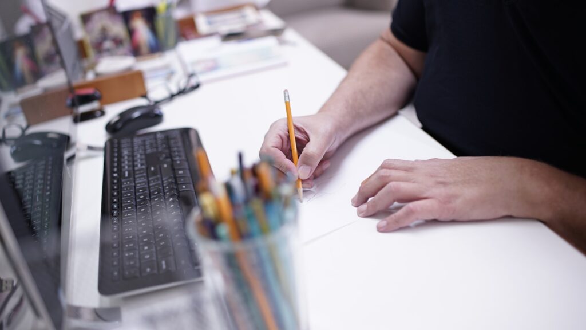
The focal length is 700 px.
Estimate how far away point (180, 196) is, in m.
0.95
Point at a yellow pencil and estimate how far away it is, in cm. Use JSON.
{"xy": [292, 142], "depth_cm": 99.1}
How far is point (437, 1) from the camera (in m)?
1.13
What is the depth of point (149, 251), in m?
0.86
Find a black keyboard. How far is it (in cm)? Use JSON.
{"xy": [147, 211], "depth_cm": 93.6}
